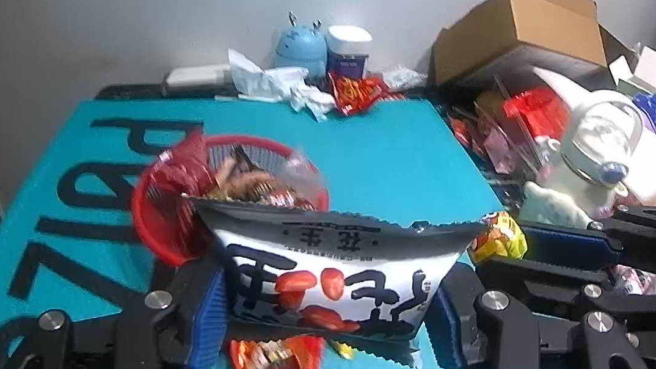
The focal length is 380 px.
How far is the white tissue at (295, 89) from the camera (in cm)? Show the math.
Actual size ≈ 16.6 cm
Opposite edges: (230, 69), (334, 101)
Size in pixels = √((334 - 230)² + (101 - 69)²) = 109 px
Distance = focal length × actual size / size in pixels = 380 × 16.6 / 109 = 57.9 cm
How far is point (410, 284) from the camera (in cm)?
8.6
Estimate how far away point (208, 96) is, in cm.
59.4
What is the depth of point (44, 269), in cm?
27.4
